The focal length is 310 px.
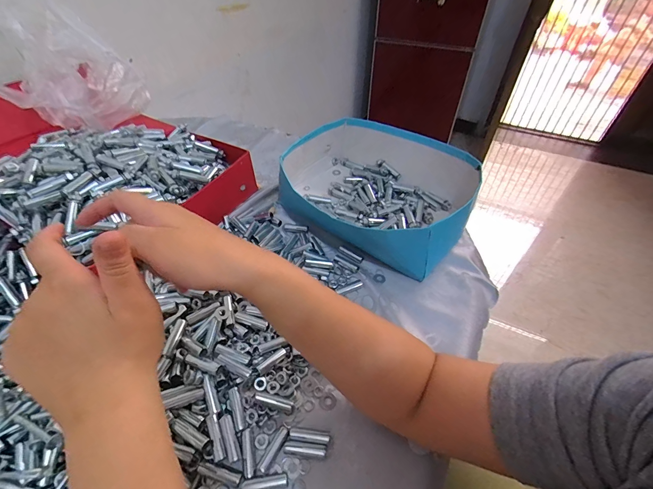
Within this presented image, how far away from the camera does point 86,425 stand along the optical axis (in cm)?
17.1

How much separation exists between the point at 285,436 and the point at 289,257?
0.232m

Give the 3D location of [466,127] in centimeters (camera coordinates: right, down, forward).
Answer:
(105.7, -88.4, 236.9)

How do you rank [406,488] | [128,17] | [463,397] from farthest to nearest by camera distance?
1. [128,17]
2. [406,488]
3. [463,397]

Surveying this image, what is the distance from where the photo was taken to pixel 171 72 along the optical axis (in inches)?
37.02

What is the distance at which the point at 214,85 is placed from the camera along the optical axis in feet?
3.410

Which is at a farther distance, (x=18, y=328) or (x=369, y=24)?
(x=369, y=24)

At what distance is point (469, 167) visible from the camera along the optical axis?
496 mm

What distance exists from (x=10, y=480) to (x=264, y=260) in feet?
0.921

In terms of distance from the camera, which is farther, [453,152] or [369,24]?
[369,24]

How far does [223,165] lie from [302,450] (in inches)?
17.80

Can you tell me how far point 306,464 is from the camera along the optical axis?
0.291 metres

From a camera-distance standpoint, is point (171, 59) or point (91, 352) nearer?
point (91, 352)

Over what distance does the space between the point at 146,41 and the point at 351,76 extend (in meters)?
1.331

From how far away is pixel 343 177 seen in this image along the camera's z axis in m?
0.617

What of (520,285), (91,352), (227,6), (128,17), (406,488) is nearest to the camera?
(91,352)

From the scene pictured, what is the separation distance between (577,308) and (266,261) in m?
1.597

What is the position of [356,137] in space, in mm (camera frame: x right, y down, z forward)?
(59, -208, 610)

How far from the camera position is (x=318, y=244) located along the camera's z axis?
0.483 meters

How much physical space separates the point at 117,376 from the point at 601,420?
0.289m

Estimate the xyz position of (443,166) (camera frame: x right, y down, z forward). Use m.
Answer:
(0.202, -0.134, 0.539)

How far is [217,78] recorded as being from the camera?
1.040 meters

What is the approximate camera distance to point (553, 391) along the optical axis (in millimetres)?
214
